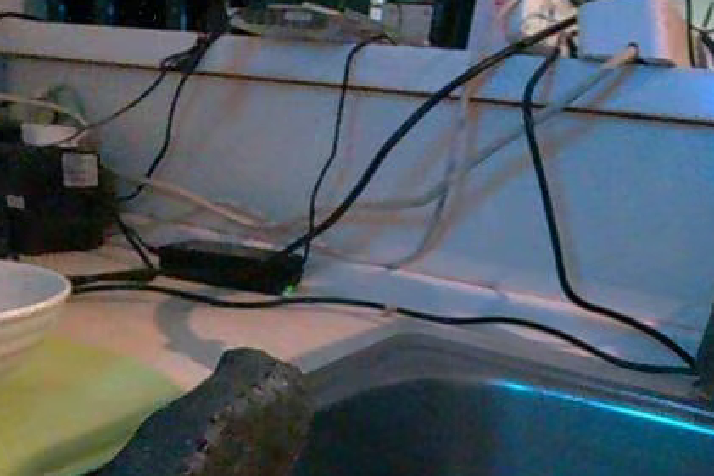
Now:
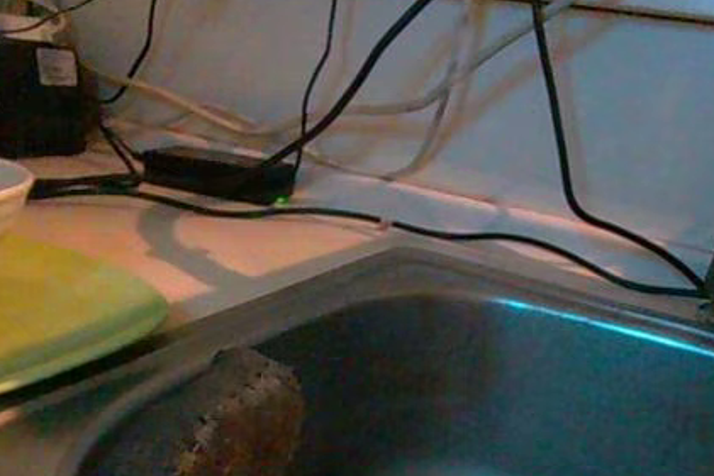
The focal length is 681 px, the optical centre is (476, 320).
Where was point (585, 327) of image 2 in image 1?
[584, 407]
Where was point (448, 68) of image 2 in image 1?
[448, 166]
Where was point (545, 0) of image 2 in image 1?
[536, 105]
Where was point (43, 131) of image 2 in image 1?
[65, 228]
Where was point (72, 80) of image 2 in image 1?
[93, 181]
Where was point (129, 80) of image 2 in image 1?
[147, 180]
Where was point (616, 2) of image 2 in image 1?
[600, 105]
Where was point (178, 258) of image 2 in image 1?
[195, 350]
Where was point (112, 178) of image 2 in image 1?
[130, 273]
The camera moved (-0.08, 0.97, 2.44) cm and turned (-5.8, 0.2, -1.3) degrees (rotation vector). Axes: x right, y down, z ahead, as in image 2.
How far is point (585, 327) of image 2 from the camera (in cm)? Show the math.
Match in image 1: (584, 407)
Lens distortion: small
Corrected for the turn = (584, 407) rotated by (5.8, -0.2, 1.3) degrees = (580, 340)
Shift in y = 340 − 327 = 13 px
Pixels from centre = 340 − 320 = 20 px
Depth = (focal length × move down − pixels from centre × move ahead) ÷ shift = (681 × 0.97 − 20 × 2.44) ÷ 13 = (660.57 − 48.8) ÷ 13 = 611.77 ÷ 13 = 47.1 cm
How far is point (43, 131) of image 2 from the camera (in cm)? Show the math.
Match in image 1: (65, 228)
Lens distortion: small
Corrected for the turn = (65, 228) rotated by (5.8, -0.2, 1.3) degrees = (57, 147)
Shift in y = 147 − 131 = 16 px
Pixels from centre = 147 − 320 = -173 px
Depth = (focal length × move down − pixels from centre × move ahead) ÷ shift = (681 × 0.97 − (-173) × 2.44) ÷ 16 = (660.57 − (-422.12)) ÷ 16 = 1082.69 ÷ 16 = 67.7 cm
